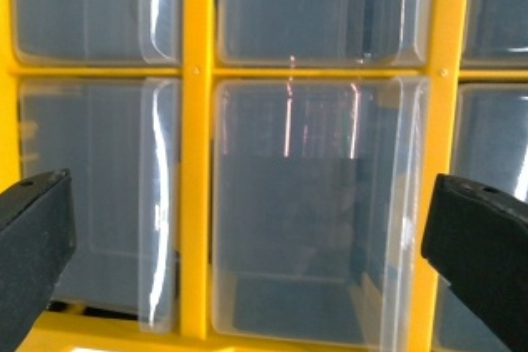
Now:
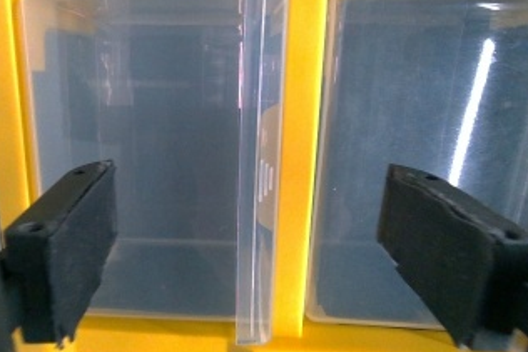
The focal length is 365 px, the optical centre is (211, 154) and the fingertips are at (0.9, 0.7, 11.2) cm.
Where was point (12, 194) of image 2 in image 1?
[195, 235]
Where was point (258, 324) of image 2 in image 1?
out of view
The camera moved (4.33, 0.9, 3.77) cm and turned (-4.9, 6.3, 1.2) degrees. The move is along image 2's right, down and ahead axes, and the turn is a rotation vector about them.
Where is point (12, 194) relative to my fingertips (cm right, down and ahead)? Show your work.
In image 1: (195, 235)
Lens distortion: small
Corrected for the turn = (195, 235) rotated by (4.9, -6.3, -1.2) degrees = (156, 204)
Disparity in x = 156 − 12 = 144 px
Pixels from centre = 156 − 211 = -55 px
Depth = (focal length × move right − pixels from centre × move ahead) / disparity = (365 × 4.33 − (-55) × 3.77) / 144 = (1580.45 − (-207.35)) / 144 = 1787.8 / 144 = 12.4 cm
Right of the camera = (x − centre x) × depth / focal length = (12 − 211) × 12.4 / 365 = -6.8 cm
Down from the camera = (y − centre y) × depth / focal length = (194 − 154) × 12.4 / 365 = 1.4 cm
From the fingertips = (right, down, depth) − fingertips = (-6.8, 1.4, 12.4) − (0.9, 0.7, 11.2) = (-7.7, 0.7, 1.2) cm
Between the fingers? no
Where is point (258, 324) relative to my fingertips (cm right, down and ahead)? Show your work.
In image 1: out of view, so can't triangulate
Depth by eye ≈ 12.6 cm
Right of the camera = (x − centre x) × depth / focal length = (258 − 211) × 12.6 / 365 = 1.6 cm
Down from the camera = (y − centre y) × depth / focal length = (324 − 154) × 12.6 / 365 = 5.9 cm
From the fingertips = (right, down, depth) − fingertips = (1.6, 5.9, 12.6) − (0.9, 0.7, 11.2) = (0.7, 5.2, 1.4) cm
Between the fingers? no
